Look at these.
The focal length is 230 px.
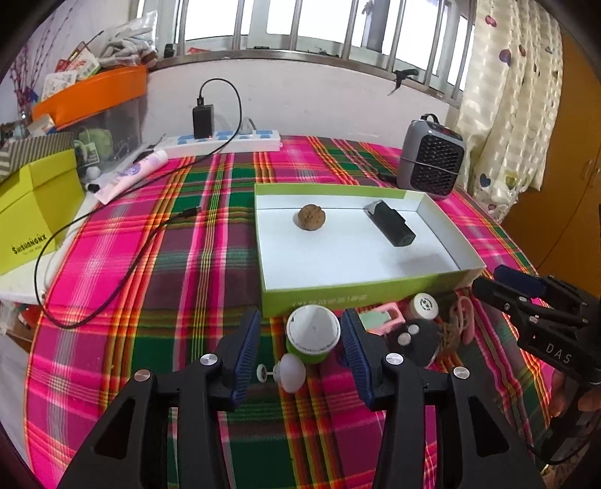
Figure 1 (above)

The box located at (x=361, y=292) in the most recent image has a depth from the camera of 17 cm.
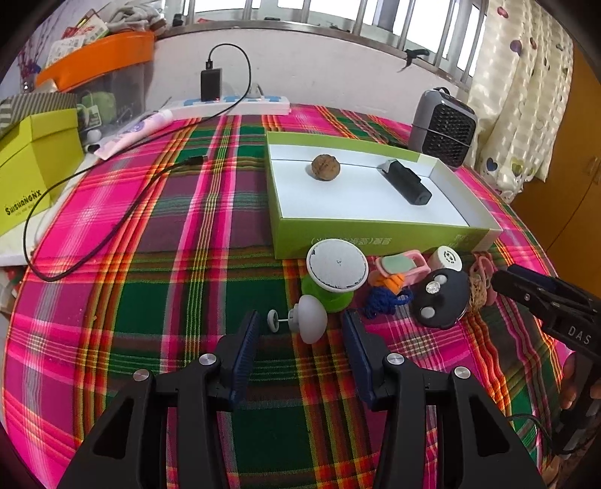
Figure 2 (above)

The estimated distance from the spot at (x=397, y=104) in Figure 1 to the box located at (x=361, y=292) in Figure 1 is 62 cm.
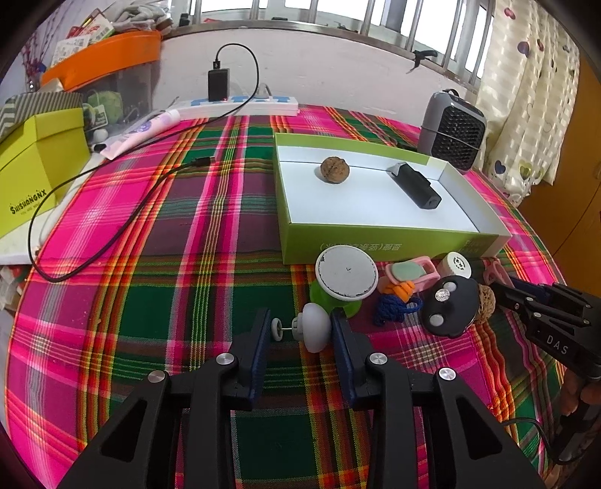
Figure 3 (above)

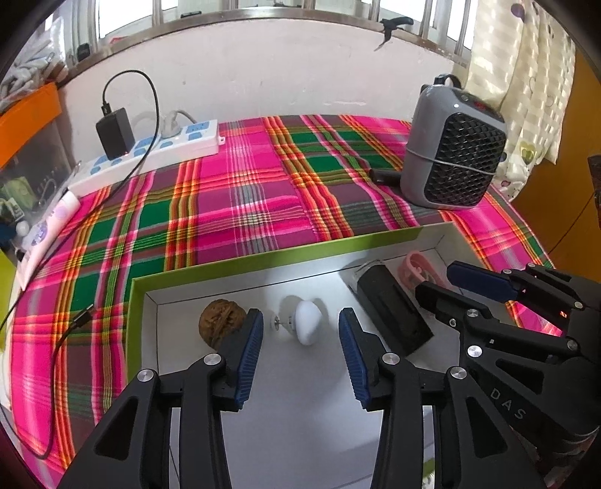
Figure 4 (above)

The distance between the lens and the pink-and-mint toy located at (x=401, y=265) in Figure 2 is 14 cm.
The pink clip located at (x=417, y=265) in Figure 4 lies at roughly 16 cm from the camera.
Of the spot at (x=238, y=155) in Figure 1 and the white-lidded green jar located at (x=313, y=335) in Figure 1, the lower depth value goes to the white-lidded green jar located at (x=313, y=335) in Figure 1.
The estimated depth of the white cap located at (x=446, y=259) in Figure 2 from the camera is 15 cm.
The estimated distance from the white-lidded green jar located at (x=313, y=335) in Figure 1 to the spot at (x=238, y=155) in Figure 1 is 36 cm.
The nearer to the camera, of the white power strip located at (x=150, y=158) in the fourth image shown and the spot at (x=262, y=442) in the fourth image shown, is the spot at (x=262, y=442) in the fourth image shown.
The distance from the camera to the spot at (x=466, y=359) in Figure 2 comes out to 12 cm.
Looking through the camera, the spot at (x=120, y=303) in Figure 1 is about 16 cm away.
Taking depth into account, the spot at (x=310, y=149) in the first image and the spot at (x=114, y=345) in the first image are 46 cm apart.
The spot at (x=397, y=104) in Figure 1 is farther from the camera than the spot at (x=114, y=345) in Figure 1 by 39 cm.
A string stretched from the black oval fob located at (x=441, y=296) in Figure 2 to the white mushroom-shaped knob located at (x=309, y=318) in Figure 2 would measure 9 cm.
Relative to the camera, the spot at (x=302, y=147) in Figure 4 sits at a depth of 28 cm.
